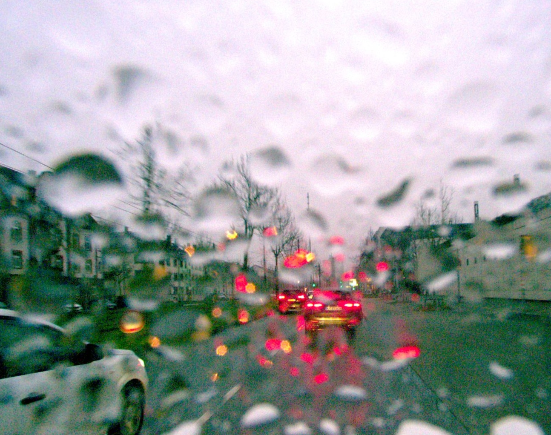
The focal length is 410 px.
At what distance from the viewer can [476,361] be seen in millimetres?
7032

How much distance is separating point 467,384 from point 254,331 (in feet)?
33.0

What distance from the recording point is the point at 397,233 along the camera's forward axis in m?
36.9

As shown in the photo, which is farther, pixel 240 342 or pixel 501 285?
pixel 501 285

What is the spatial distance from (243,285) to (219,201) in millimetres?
5350

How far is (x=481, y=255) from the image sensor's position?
3351 centimetres

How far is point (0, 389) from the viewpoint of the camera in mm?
2776

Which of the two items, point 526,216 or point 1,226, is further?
point 1,226

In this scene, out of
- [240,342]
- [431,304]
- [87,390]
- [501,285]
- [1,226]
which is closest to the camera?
[87,390]

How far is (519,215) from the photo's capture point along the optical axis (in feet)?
90.7

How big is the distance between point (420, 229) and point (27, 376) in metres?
24.5

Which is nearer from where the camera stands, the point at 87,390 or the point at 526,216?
the point at 87,390

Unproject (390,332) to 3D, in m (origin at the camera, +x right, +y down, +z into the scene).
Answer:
(3.92, 3.82, 13.24)

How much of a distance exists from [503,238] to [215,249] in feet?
119

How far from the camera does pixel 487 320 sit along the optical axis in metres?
13.7

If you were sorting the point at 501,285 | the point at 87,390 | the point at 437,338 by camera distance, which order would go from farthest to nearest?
the point at 501,285 > the point at 437,338 > the point at 87,390

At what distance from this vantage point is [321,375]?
458 inches

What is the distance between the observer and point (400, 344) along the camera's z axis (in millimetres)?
10248

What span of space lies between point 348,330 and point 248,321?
8.89 m

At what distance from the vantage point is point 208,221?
26.4 metres

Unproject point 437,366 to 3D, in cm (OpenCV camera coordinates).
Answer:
(297, 267, 692)

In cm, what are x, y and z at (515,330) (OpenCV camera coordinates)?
(686, 313, 1063)

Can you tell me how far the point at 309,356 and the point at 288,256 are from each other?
41.4 m
